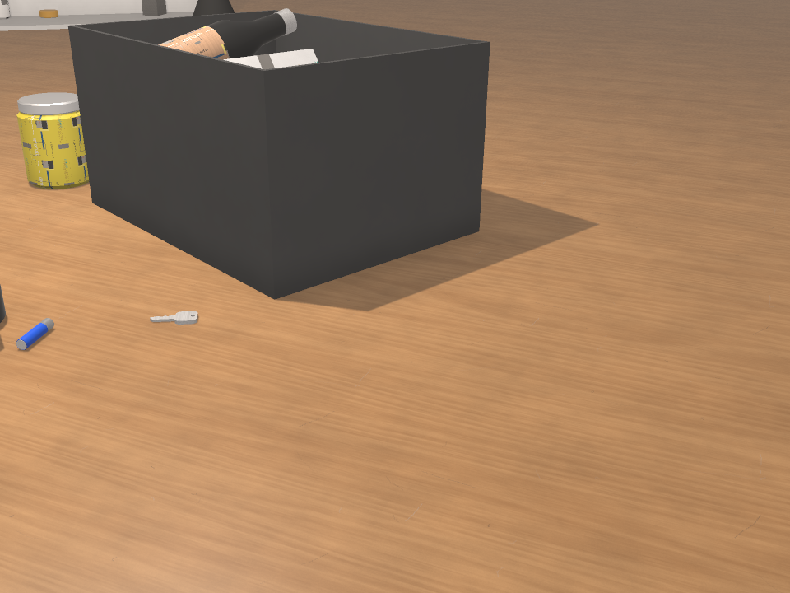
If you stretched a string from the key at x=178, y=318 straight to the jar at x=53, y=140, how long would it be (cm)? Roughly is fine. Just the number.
47
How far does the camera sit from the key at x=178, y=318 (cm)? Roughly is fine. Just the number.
79
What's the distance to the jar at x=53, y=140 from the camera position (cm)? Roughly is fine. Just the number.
113
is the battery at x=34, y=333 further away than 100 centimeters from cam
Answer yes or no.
No.
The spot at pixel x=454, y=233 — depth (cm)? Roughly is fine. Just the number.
100
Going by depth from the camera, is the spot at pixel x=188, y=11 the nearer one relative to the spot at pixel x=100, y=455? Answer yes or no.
No.
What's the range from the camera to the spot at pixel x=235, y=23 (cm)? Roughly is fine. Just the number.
104
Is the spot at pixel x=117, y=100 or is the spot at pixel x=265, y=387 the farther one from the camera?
spot at pixel x=117, y=100
